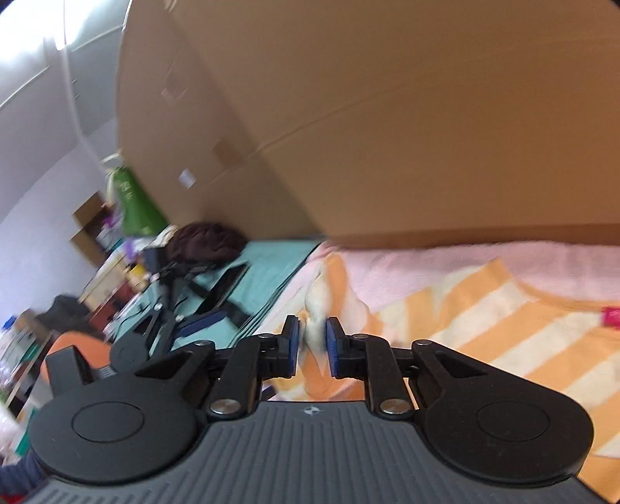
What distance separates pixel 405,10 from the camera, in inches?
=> about 4.9 in
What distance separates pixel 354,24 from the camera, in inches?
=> about 5.9 in
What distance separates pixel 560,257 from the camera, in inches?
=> about 6.6 in
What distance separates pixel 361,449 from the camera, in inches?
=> about 1.8 in
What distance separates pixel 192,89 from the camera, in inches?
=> about 13.9 in
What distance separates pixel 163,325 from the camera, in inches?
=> about 9.4 in
